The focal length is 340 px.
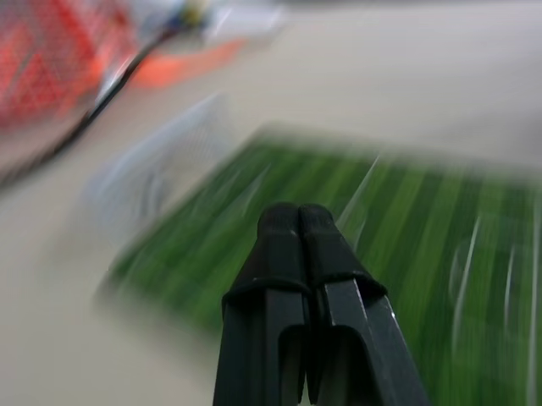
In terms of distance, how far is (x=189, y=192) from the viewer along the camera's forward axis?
286 millimetres

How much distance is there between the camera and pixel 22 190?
342 millimetres

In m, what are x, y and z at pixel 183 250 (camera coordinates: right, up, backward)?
(-0.061, -0.032, -0.232)

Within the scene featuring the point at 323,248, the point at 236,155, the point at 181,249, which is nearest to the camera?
the point at 323,248

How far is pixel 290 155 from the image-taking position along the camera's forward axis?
308 mm

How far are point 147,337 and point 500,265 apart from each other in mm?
197

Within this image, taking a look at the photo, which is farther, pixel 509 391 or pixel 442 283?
pixel 442 283

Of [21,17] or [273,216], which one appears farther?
[21,17]

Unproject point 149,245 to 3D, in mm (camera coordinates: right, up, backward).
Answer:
(-88, -30, -241)

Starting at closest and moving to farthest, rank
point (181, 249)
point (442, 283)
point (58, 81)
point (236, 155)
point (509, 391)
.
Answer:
1. point (509, 391)
2. point (442, 283)
3. point (181, 249)
4. point (236, 155)
5. point (58, 81)

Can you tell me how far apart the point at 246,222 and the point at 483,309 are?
15.2 cm

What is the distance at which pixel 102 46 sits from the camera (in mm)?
418

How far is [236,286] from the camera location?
6.7cm

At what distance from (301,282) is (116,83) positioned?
1.539ft

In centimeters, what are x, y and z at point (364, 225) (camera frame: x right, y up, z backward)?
(6.2, -1.4, -22.3)

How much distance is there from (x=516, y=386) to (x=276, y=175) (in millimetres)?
205

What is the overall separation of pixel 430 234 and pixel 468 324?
6.2 centimetres

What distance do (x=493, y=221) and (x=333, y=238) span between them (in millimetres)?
179

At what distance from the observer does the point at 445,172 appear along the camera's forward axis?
0.824 ft

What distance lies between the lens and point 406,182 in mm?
250

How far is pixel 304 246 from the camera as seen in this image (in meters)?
0.078

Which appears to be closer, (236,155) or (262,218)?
(262,218)

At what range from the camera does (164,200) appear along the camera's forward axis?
281 millimetres
